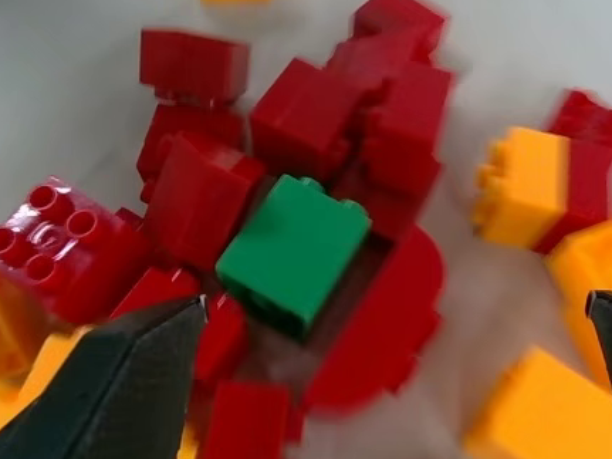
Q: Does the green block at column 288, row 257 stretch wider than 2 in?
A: No
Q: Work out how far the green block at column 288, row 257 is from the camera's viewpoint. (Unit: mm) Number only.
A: 150
